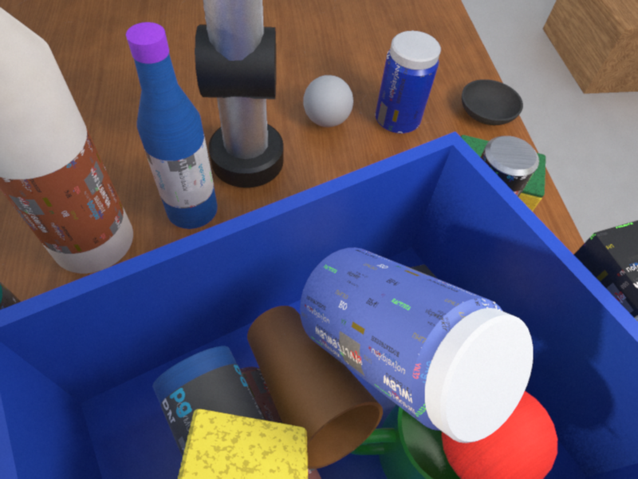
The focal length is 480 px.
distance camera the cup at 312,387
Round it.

The cup at 312,387 sits about 34cm away.

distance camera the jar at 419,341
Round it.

The jar at 419,341 sits about 26cm away.

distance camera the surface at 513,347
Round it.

The surface at 513,347 sits about 27cm away.

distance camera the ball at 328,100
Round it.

The ball at 328,100 sits about 62cm away.

